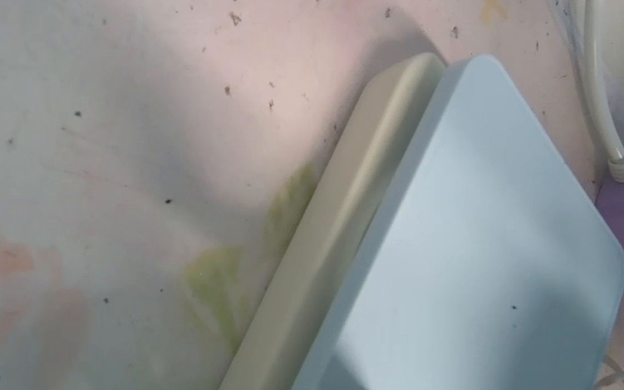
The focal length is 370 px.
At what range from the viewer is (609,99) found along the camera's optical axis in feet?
0.769

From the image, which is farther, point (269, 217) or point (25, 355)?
point (269, 217)

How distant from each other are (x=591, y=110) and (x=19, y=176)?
257 millimetres

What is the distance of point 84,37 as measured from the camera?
86 mm

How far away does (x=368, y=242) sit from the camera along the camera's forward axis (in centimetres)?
9.7

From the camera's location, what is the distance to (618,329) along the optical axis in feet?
0.812

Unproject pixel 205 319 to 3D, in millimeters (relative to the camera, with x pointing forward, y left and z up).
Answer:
(100, 30, -32)

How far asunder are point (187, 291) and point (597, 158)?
238mm

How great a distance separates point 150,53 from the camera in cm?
9.4

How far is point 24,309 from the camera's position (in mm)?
77

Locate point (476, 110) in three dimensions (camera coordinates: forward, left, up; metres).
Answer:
(0.117, -0.048, 0.023)

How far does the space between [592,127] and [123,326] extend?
0.253 m

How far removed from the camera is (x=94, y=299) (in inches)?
3.34

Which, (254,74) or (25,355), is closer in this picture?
(25,355)

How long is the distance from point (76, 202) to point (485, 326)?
0.120 meters

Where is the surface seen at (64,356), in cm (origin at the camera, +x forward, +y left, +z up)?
(8.1, 5.8, -3.5)

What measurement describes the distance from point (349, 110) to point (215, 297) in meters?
0.072

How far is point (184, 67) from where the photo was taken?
9.9cm

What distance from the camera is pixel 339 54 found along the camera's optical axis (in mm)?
127

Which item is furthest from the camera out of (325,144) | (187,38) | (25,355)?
(325,144)

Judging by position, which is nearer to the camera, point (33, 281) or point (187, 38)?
point (33, 281)

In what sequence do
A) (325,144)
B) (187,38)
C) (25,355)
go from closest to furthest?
(25,355)
(187,38)
(325,144)

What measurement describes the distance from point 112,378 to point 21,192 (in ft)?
0.152
